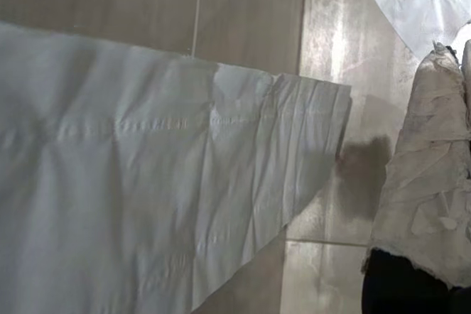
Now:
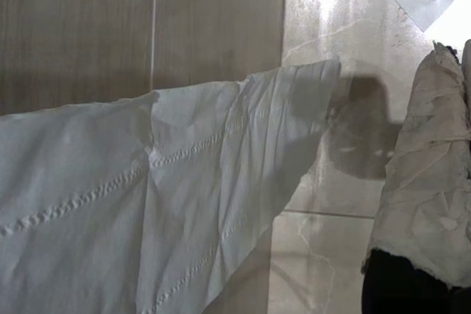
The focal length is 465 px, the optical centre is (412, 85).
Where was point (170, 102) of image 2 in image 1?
[226, 74]
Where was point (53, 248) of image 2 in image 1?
[153, 154]
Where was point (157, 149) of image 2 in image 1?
[216, 108]
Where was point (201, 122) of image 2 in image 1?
[245, 99]
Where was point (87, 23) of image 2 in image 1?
[144, 40]
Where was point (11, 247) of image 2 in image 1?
[133, 140]
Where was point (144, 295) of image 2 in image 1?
[200, 226]
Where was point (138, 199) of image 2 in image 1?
[202, 144]
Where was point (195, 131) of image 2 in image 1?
[241, 106]
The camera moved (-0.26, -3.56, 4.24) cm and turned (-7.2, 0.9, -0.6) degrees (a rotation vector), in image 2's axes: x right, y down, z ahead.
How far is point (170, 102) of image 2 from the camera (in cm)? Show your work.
In image 1: (226, 74)
Lens distortion: small
Corrected for the turn = (226, 74) rotated by (7.2, -0.9, 0.6) degrees = (216, 13)
Parallax in y = 13 - 102 = -89 px
Pixels from centre = 13 - 85 = -72 px
Depth = (focal length * move down - pixels from centre * move ahead) / parallax = (465 * (-3.56) - (-72) * 4.24) / (-89) = (-1655.4 - (-305.28)) / (-89) = -1350.12 / (-89) = 15.2 cm
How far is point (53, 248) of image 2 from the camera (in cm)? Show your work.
In image 1: (153, 154)
Lens distortion: small
Corrected for the turn = (153, 154) rotated by (7.2, -0.9, 0.6) degrees = (146, 93)
Parallax in y = 93 - 248 = -155 px
Pixels from centre = 93 - 85 = 8 px
Depth = (focal length * move down - pixels from centre * move ahead) / parallax = (465 * (-3.56) - 8 * 4.24) / (-155) = (-1655.4 - 33.92) / (-155) = -1689.32 / (-155) = 10.9 cm
